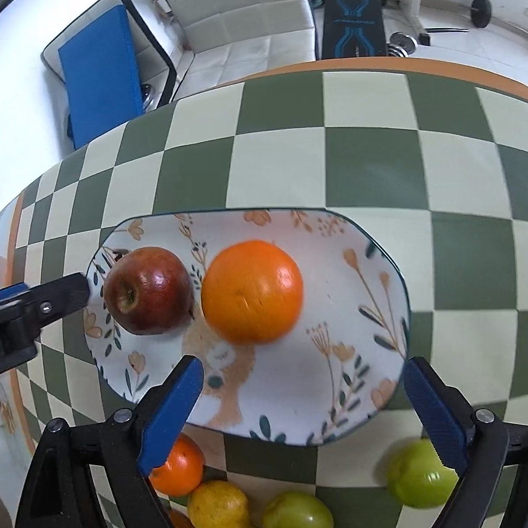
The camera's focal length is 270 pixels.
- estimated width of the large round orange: 60 mm
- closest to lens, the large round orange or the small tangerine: the large round orange
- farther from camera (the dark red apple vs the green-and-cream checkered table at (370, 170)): the green-and-cream checkered table
